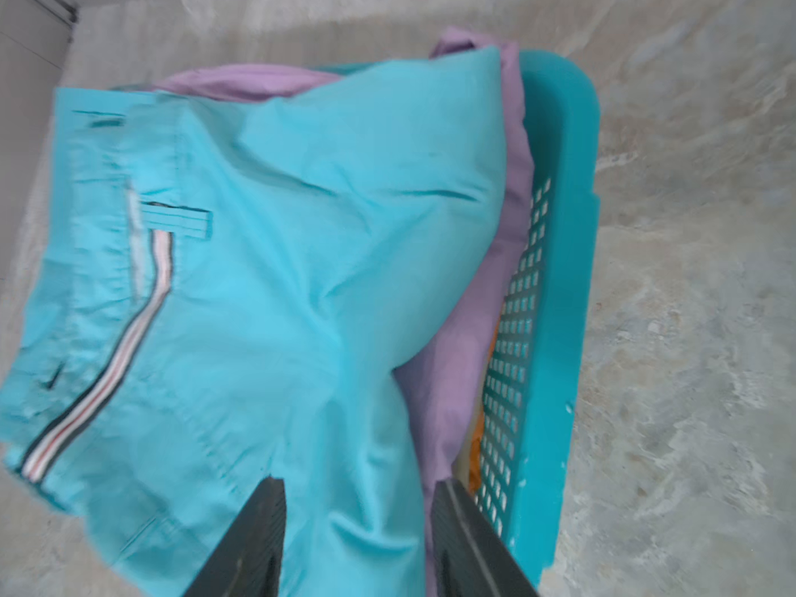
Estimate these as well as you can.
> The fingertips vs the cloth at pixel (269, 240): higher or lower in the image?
Lower.
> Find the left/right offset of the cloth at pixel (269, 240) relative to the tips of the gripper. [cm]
4.6 cm left.
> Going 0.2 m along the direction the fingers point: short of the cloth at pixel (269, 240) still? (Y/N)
N.
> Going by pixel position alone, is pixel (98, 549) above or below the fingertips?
Below.
